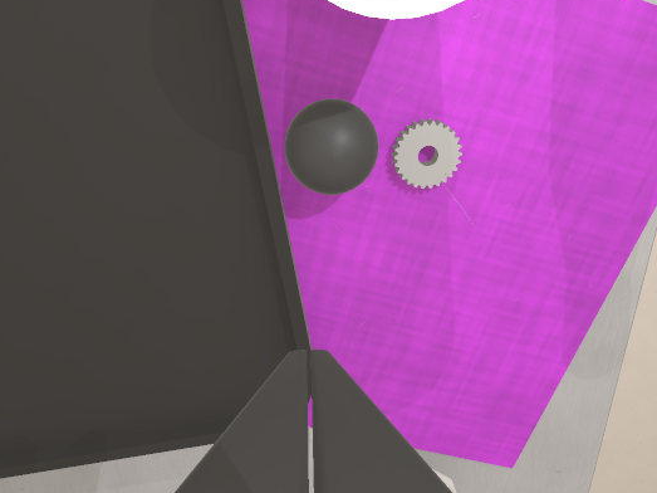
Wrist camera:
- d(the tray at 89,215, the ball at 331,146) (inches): 5.2
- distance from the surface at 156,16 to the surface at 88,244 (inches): 4.6
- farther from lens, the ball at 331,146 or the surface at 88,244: surface at 88,244
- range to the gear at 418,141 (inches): 10.9
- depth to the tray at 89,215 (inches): 11.2
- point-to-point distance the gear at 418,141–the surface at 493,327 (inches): 4.8
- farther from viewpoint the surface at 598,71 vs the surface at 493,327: surface at 493,327
